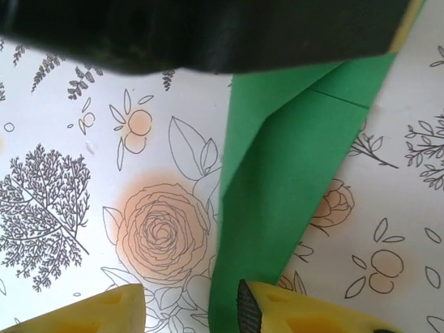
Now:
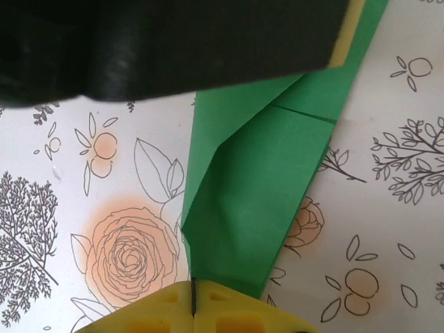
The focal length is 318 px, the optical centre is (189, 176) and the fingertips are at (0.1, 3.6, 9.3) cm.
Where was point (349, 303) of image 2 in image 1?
[373, 281]
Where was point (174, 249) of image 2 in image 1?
[205, 225]
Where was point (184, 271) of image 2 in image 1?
[213, 245]
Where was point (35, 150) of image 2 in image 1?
[69, 124]
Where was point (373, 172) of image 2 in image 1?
[405, 158]
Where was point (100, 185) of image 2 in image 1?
[133, 160]
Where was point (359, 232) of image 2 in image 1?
[388, 215]
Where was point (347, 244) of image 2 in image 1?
[375, 226]
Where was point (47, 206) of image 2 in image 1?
[80, 179]
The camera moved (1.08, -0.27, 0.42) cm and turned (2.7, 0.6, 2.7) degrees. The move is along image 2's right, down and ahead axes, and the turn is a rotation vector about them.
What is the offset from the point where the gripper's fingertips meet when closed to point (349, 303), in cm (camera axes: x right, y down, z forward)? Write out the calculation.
Same point in image 1: (373, 281)
Lens distortion: small
Corrected for the turn = (373, 281) rotated by (-2.7, -0.6, -2.7) degrees = (377, 288)
Parallax in x = 377 - 349 = 28 px
Pixels from centre = 377 - 189 = 188 px
Depth = (focal length * move right - pixels from centre * move ahead) / parallax = (318 * 1.08 - 188 * 0.42) / 28 = (343.44 - 78.96) / 28 = 264.48 / 28 = 9.4 cm
Right of the camera = (x - centre x) * depth / focal length = (349 - 189) * 9.4 / 318 = 4.7 cm
Down from the camera = (y - centre y) * depth / focal length = (303 - 176) * 9.4 / 318 = 3.8 cm
From the fingertips = (right, down, depth) - fingertips = (4.7, 3.8, 9.4) - (0.1, 3.6, 9.3) = (4.6, 0.2, 0.1) cm
Is that point where the fingertips would close? maybe
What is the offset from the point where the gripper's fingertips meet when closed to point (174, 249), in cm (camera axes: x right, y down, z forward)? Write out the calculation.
Same point in image 1: (205, 225)
Lens distortion: small
Corrected for the turn = (205, 225) rotated by (-2.7, -0.6, -2.7) degrees = (204, 240)
Parallax in x = 204 - 174 = 30 px
Pixels from centre = 204 - 189 = 15 px
Depth = (focal length * move right - pixels from centre * move ahead) / parallax = (318 * 1.08 - 15 * 0.42) / 30 = (343.44 - 6.3) / 30 = 337.14 / 30 = 11.2 cm
Right of the camera = (x - centre x) * depth / focal length = (174 - 189) * 11.2 / 318 = -0.5 cm
Down from the camera = (y - centre y) * depth / focal length = (249 - 176) * 11.2 / 318 = 2.6 cm
From the fingertips = (right, down, depth) - fingertips = (-0.5, 2.6, 11.2) - (0.1, 3.6, 9.3) = (-0.6, -1.0, 1.9) cm
Is that point where the fingertips would close? no
